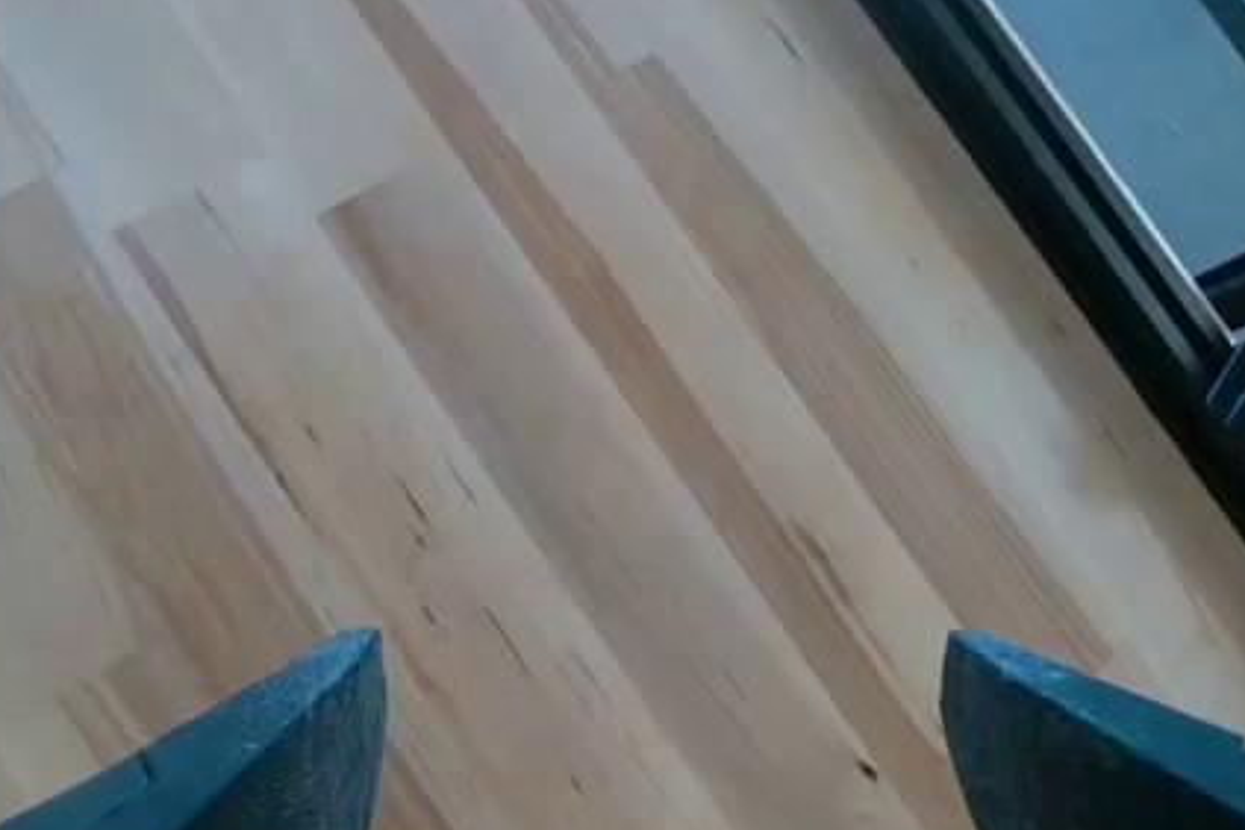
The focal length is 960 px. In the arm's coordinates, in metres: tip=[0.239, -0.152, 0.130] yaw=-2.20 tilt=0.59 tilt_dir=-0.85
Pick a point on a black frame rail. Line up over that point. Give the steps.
Black frame rail: at (1102, 236)
Going straight down, the gripper lands at: (548, 690)
Error right in the picture ≈ 0.161 m
Error up in the picture ≈ 0.134 m
Picture right, in the arm's axes = (cos(yaw), sin(yaw)) = (cos(-2.20), sin(-2.20)) = (-0.589, -0.808)
Picture up, in the arm's axes = (-sin(yaw), cos(yaw)) = (0.808, -0.589)
Move = error right * picture right + error up * picture up = 0.161 * (-0.589, -0.808) + 0.134 * (0.808, -0.589) = (0.013, -0.209) m
Target = tip + move = (0.239, -0.152) + (0.013, -0.209) = (0.252, -0.361) m
Length of the move = sqrt(0.013^2 + (-0.209)^2) = 0.209 m
Already lined up (within 0.02 m)? 0.209 >= 0.02, so no
